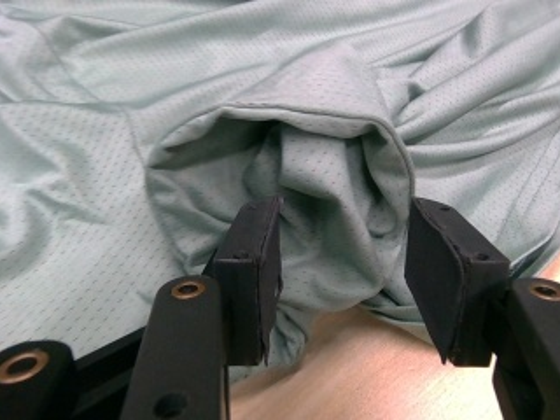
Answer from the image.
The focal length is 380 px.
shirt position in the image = 74,175
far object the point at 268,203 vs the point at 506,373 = the point at 268,203
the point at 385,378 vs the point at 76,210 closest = the point at 385,378
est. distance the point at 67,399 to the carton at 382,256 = not in the image
